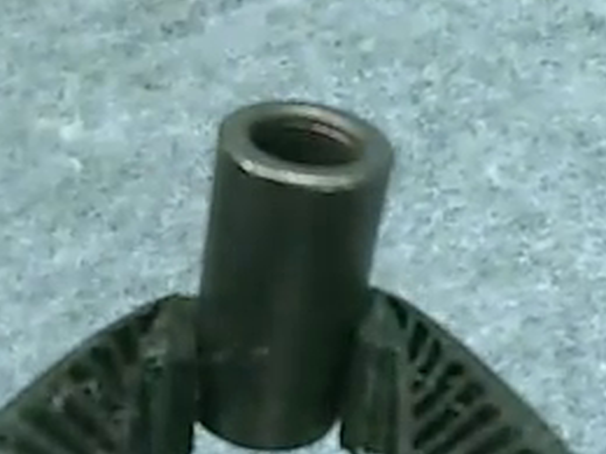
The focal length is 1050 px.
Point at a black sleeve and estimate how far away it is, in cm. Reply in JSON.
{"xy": [292, 254], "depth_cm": 10.8}
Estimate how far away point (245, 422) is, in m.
0.12
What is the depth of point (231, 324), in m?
0.11
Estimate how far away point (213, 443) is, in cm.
17.8
